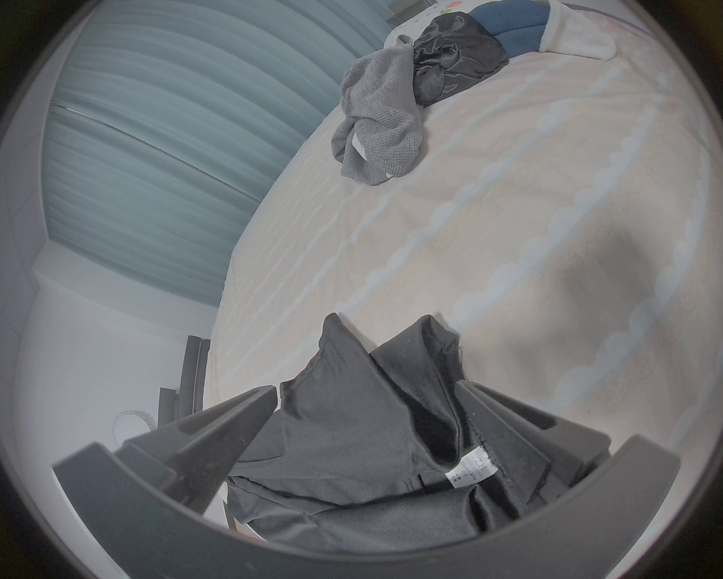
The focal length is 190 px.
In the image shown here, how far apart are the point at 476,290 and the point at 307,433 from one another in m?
0.208

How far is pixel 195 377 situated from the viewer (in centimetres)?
156.6

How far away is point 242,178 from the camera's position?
1156 millimetres

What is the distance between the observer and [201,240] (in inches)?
55.97

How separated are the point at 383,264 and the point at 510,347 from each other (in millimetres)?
127

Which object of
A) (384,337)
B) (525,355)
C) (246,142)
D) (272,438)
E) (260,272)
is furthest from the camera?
(246,142)

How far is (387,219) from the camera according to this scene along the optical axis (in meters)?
0.203

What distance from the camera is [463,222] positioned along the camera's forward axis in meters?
0.141

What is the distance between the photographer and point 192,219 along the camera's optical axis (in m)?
1.247

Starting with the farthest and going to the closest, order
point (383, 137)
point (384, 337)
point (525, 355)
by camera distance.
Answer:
point (383, 137)
point (384, 337)
point (525, 355)

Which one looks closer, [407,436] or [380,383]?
[407,436]

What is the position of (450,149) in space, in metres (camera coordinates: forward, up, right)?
(0.169, 0.149, 0.095)

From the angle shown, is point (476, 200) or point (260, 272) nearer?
point (476, 200)

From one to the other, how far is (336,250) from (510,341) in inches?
8.47

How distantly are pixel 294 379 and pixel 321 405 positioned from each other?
0.066m

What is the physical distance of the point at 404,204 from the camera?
7.56 inches

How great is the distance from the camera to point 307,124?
3.284ft

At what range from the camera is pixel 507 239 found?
114 mm

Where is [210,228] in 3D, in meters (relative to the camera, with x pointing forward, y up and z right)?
(1.371, 0.525, -1.288)

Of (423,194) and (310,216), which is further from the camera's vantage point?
(310,216)

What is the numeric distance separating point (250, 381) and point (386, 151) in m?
0.439

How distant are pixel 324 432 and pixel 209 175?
5.502 feet

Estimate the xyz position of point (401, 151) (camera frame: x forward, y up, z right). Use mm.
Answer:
(183, 150, 43)
